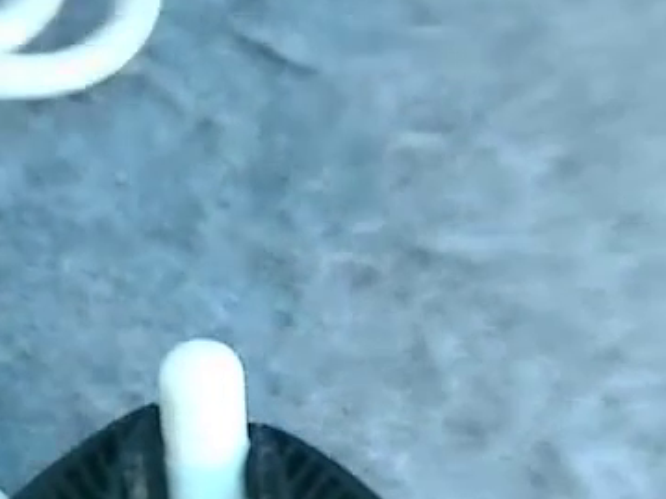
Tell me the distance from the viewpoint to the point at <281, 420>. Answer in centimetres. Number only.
14.5
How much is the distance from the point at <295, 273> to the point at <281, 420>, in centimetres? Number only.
2.7
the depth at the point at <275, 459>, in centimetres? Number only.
11.9
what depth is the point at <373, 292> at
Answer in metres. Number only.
0.143
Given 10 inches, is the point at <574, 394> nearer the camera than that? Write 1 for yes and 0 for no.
1
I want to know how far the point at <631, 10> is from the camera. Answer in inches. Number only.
5.4
